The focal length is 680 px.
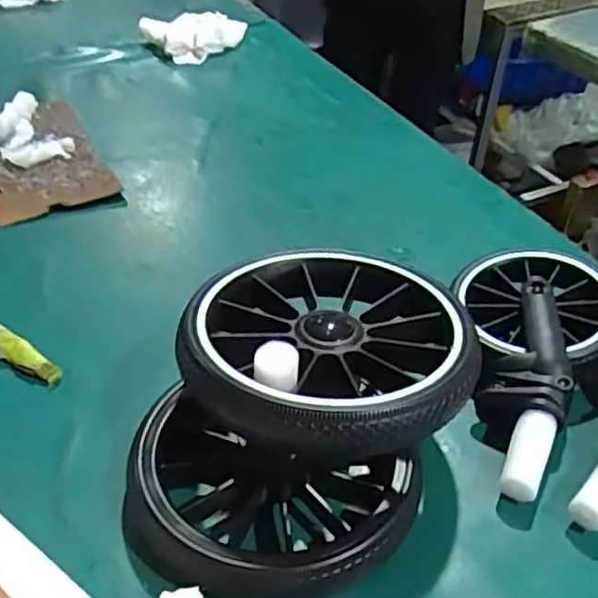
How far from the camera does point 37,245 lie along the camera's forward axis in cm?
79.3

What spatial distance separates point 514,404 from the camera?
0.567 metres

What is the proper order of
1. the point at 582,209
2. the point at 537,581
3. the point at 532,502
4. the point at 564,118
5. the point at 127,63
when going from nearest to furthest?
the point at 537,581 → the point at 532,502 → the point at 127,63 → the point at 582,209 → the point at 564,118

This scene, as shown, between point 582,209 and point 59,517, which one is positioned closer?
point 59,517

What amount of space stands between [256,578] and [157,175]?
2.022 ft

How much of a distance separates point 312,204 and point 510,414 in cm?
39.9

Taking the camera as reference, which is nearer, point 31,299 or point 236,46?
point 31,299

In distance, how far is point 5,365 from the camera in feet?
2.089

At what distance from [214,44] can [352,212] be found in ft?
1.562

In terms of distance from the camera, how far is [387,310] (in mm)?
552

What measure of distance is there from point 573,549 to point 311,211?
501mm

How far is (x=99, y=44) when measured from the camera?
1206mm

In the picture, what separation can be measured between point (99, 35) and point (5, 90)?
221mm

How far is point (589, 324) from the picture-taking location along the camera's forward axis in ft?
2.034

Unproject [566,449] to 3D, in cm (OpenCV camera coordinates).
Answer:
(23.9, 13.6, 58.8)

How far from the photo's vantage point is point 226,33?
3.858ft

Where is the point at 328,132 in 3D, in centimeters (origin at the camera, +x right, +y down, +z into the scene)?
(4.3, -22.7, 102.1)

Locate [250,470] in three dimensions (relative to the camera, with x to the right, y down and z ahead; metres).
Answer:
(-0.038, 0.136, 0.520)

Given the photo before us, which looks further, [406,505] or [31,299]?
[31,299]

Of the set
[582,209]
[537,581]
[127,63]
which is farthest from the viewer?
[582,209]

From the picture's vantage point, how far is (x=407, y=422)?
44.4cm

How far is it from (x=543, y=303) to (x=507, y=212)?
208 millimetres

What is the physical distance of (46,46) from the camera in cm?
120.0
